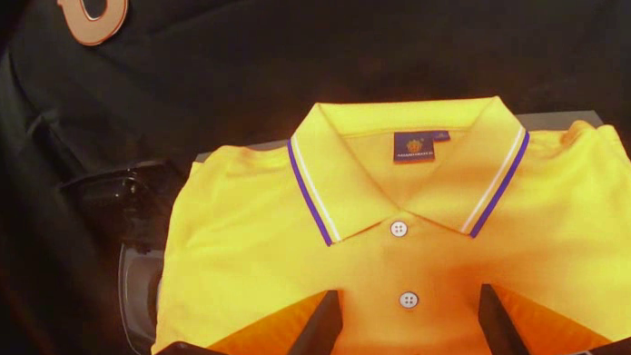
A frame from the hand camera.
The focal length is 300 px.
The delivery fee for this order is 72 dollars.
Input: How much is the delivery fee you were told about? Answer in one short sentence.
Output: The delivery fee is 72 dollars.
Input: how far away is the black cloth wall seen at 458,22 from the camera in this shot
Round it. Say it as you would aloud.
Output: Forty-one centimetres
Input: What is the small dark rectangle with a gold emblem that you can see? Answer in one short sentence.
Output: It is a brand label.
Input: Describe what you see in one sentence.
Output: A yellow polo shirt with striped collar edges is laid out in front of a dark cloth background, with parts of my gripper at the bottom of the view.
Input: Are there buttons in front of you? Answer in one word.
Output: Yes
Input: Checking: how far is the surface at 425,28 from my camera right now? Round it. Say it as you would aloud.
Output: Forty-four centimetres
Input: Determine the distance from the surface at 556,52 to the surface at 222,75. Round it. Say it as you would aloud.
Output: Sixty-nine centimetres
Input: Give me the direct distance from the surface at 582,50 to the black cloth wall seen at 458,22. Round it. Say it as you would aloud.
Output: Thirty-one centimetres
